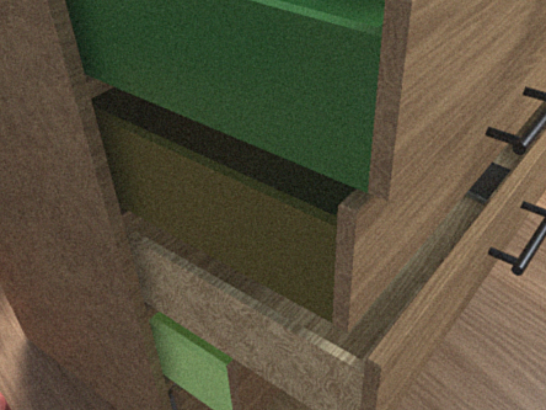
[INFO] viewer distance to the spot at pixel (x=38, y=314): 29.2 inches
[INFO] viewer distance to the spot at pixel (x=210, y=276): 18.4 inches
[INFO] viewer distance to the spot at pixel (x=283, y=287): 15.7 inches
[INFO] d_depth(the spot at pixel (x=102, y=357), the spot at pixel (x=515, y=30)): 12.3 inches
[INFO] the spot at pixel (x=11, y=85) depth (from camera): 17.8 inches
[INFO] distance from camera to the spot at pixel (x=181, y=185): 16.3 inches
